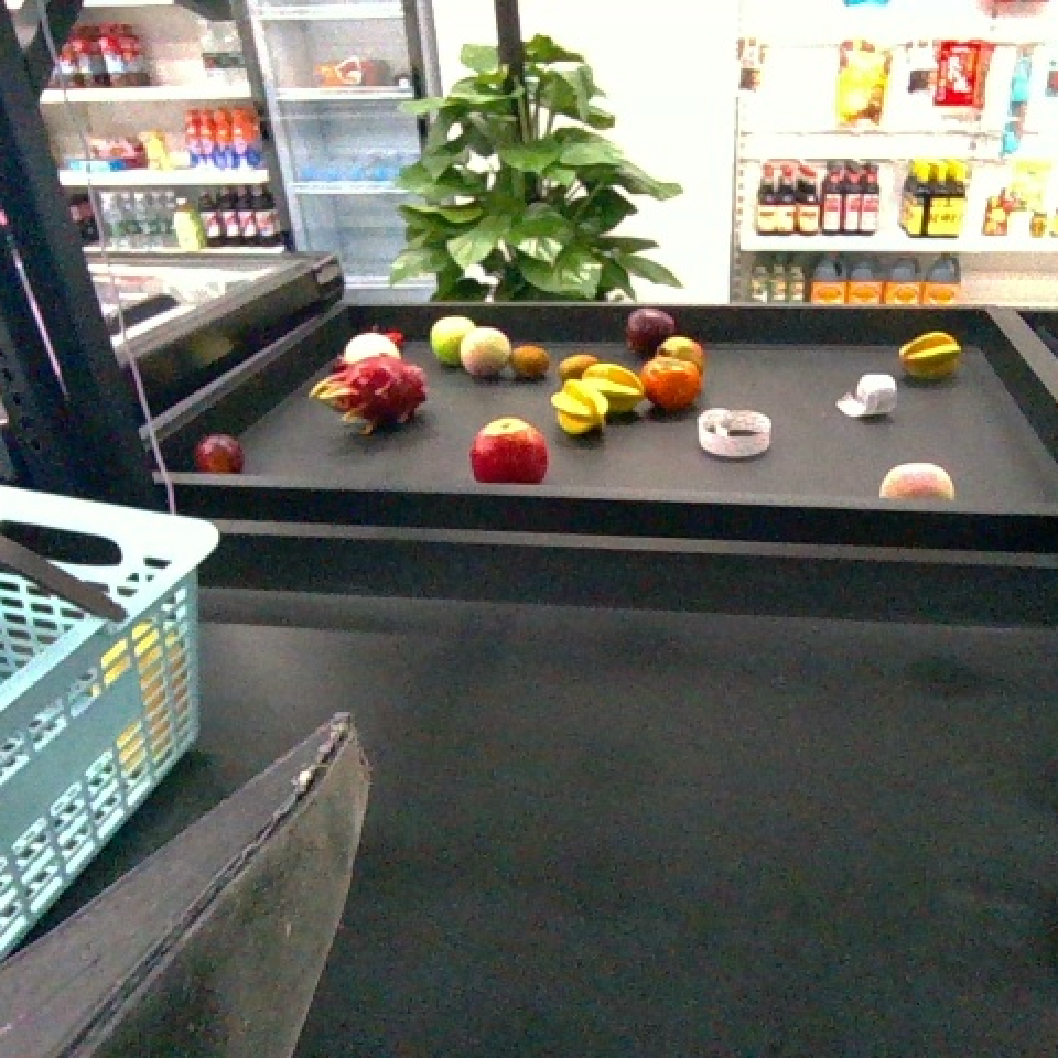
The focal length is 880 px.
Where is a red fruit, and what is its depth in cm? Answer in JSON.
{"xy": [380, 391], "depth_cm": 119.5}
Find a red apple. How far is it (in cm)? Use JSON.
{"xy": [508, 450], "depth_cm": 102.6}
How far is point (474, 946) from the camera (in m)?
0.549
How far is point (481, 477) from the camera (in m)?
1.044
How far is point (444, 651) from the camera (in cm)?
80.1
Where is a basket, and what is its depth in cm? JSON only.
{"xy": [67, 704], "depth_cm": 52.0}
